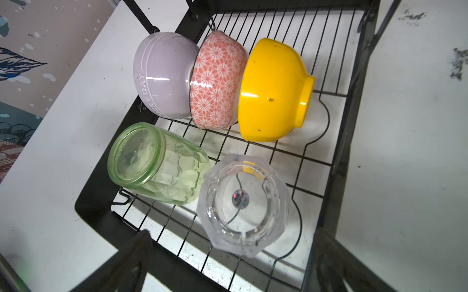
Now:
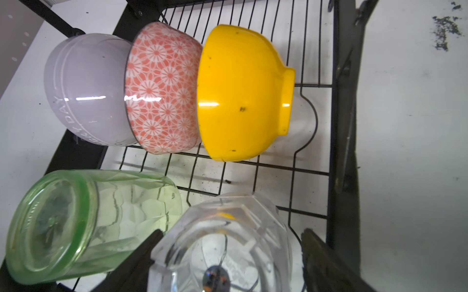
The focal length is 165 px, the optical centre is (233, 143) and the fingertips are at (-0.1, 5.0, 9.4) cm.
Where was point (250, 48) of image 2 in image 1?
[283, 58]
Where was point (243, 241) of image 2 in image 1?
[260, 179]
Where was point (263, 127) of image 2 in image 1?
[284, 118]
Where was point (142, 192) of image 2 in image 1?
[188, 150]
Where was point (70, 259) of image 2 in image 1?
[146, 177]
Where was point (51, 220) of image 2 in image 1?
[135, 152]
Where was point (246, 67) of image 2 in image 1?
[278, 71]
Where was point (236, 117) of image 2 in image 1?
[265, 105]
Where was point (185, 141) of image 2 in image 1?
[222, 120]
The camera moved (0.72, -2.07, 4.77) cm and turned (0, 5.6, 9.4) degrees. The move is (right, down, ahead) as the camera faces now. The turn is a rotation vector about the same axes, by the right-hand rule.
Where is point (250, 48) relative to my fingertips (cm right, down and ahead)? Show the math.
Match in image 1: (283, 58)
Lens distortion: small
Without the rotation = (283, 58) rotated by (0, -5.6, -9.4) degrees = (252, 54)
Parallax in y = 54 - 48 = 6 px, too small to triangulate
Depth ≈ 11.0 cm
Right of the camera ≈ 1.1 cm
Down from the camera ≈ -6.0 cm
Offset = (right, down, depth) - fingertips = (1.1, -6.0, 11.0) - (-0.1, 5.0, 9.4) = (1.2, -11.0, 1.6) cm
Would closing now pinch that exact spot? no
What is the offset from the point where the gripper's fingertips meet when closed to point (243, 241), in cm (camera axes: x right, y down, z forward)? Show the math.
Match in image 1: (260, 179)
Lens distortion: small
Without the rotation = (260, 179) rotated by (0, -5.6, -9.4) degrees = (249, 175)
Parallax in y = 175 - 241 = -66 px
Pixels from centre = 175 - 143 = 32 px
Depth = (focal length × move down - pixels from centre × move ahead) / parallax = (165 × (-2.07) - 32 × 4.77) / (-66) = (-341.55 - 152.64) / (-66) = -494.19 / (-66) = 7.5 cm
Right of the camera ≈ 0.4 cm
Down from the camera ≈ 4.2 cm
Offset = (right, down, depth) - fingertips = (0.4, 4.2, 7.5) - (-0.1, 5.0, 9.4) = (0.5, -0.8, -1.9) cm
Would closing now pinch that exact spot? maybe
